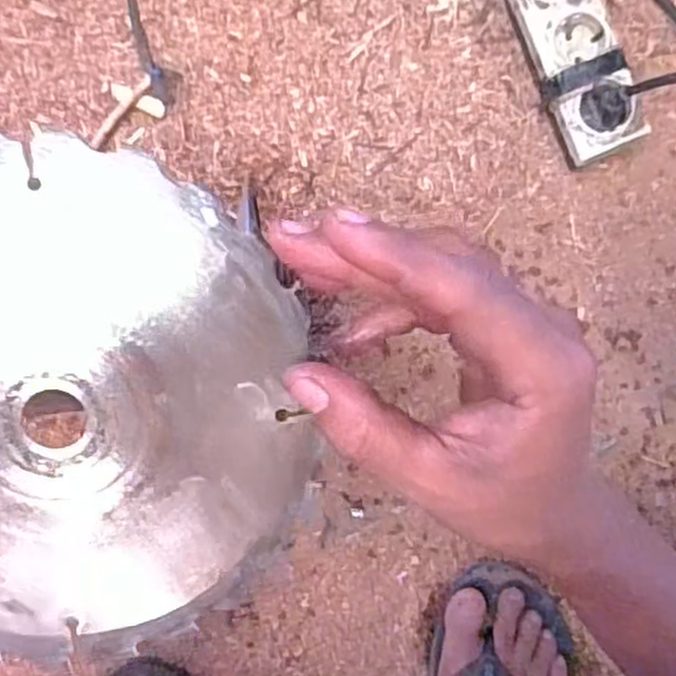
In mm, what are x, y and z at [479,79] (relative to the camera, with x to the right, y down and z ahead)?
(118, -210, 630)

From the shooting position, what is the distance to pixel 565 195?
626 millimetres

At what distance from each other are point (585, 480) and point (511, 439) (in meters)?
0.038

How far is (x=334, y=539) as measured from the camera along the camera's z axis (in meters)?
0.572

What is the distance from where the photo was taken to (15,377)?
23.7 cm

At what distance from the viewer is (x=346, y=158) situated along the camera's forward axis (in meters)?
0.617

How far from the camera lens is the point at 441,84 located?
62.9cm

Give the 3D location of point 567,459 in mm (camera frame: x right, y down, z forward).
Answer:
(74, 40, 236)

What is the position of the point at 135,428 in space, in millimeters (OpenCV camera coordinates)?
(-66, 31, 243)

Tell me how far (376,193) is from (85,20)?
10.72 inches

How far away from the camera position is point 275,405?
0.247 meters

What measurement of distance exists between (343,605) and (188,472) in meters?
0.376

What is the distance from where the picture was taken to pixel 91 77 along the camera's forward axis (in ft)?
2.045

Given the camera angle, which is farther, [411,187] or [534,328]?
[411,187]

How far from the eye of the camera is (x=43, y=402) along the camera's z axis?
0.239 m

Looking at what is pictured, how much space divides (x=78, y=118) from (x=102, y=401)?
0.444m

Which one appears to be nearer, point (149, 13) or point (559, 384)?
point (559, 384)

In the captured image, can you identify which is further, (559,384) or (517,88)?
(517,88)

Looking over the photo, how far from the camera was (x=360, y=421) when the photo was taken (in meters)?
0.228

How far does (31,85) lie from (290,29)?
8.36 inches

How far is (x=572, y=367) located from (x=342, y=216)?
82 mm
